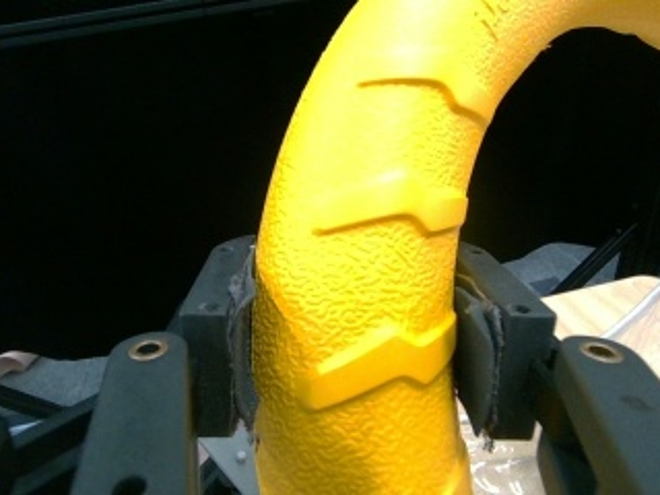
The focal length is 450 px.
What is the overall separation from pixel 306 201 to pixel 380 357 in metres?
0.03

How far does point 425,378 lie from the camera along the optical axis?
0.08 meters

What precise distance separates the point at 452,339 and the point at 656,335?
1.756 ft

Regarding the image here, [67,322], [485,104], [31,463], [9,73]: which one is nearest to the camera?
[31,463]

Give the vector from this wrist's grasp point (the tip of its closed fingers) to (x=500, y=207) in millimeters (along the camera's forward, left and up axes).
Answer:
(1329, -533, 134)

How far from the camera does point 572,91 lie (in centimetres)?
126.8

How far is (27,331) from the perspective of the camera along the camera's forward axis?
130.6 cm

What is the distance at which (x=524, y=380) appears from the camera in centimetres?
7.6

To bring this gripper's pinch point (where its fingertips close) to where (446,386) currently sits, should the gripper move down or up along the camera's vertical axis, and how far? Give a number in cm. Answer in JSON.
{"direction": "down", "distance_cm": 1.9}

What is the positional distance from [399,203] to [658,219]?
1.47m

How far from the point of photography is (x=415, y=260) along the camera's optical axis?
7.8 centimetres

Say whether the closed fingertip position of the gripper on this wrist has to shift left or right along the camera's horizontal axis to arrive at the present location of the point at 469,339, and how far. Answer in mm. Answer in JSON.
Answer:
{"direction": "right", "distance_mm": 22}

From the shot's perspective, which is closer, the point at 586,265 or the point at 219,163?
the point at 219,163

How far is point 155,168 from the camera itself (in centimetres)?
109.2

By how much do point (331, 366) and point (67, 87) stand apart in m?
1.11

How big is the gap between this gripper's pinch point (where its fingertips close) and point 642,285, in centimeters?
60.2

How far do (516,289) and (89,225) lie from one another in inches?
49.51

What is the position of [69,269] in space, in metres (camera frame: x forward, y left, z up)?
(1.212, 0.727, -0.061)

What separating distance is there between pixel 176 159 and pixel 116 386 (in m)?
1.11

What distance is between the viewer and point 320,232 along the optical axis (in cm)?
7.7

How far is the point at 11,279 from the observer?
3.917 ft

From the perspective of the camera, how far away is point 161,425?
5.4cm

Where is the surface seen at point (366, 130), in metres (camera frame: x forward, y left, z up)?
(0.077, -0.006, 0.020)

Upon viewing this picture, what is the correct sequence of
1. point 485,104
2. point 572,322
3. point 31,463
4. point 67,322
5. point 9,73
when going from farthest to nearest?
point 67,322 > point 9,73 > point 572,322 > point 485,104 > point 31,463

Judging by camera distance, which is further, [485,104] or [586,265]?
[586,265]

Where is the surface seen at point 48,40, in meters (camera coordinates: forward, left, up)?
(0.864, 0.563, 0.415)

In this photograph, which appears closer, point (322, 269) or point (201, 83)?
point (322, 269)
